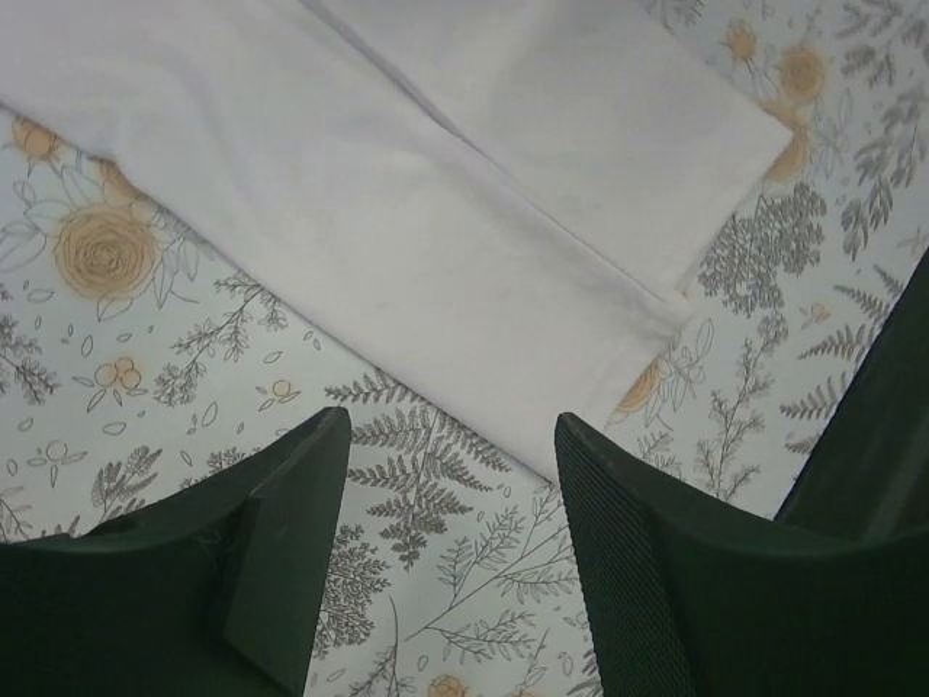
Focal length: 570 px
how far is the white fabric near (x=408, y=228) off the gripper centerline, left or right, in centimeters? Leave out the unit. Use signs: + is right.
-2.0
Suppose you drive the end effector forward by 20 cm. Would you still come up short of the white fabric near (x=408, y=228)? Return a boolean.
false
